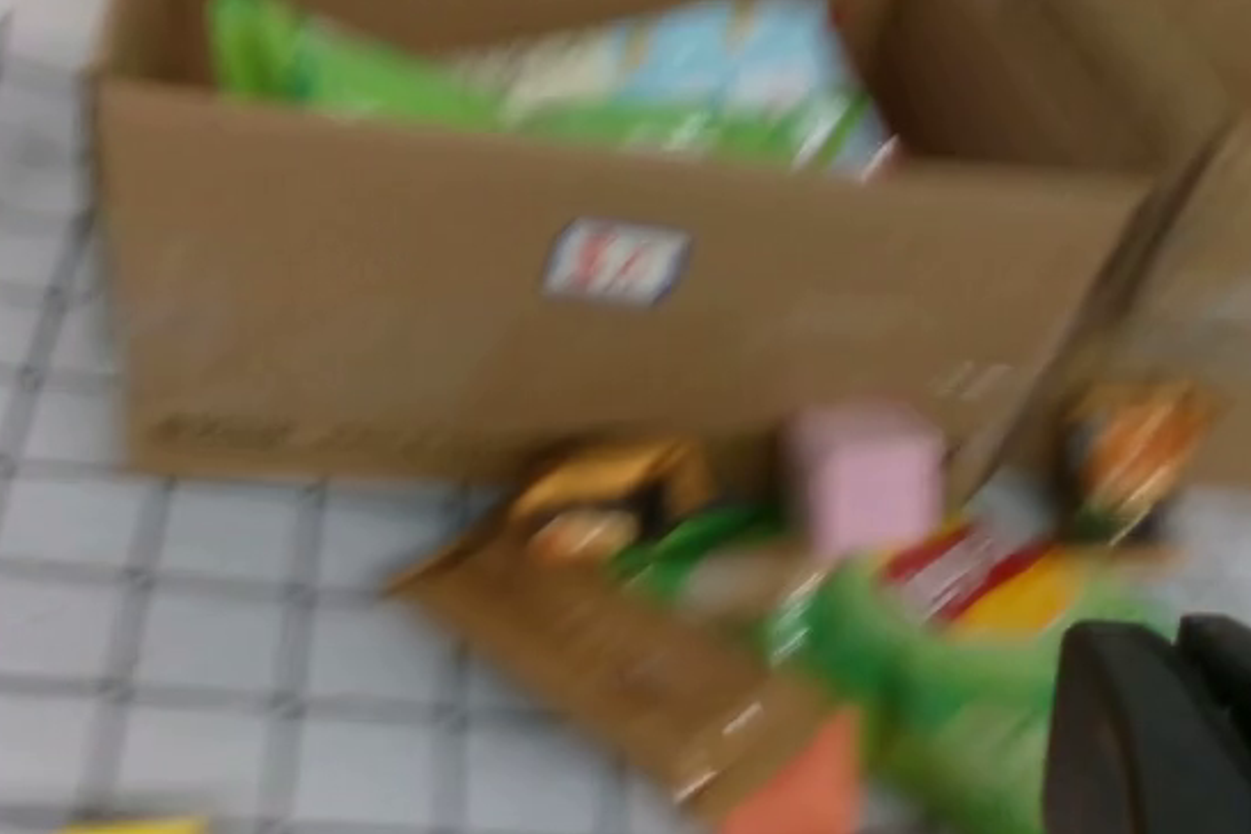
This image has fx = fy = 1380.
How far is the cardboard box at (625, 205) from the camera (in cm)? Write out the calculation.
Real size ≈ 30.2 cm
Opposite edges: (97, 123), (1094, 278)
Apparent size = √((1094 - 97)² + (278 - 123)²) = 1009 px
Depth = focal length · real size / apparent size = 1380 · 30.2 / 1009 = 41.3 cm
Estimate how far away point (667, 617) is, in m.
0.422
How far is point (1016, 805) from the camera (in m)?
0.407
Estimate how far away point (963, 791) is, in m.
0.416
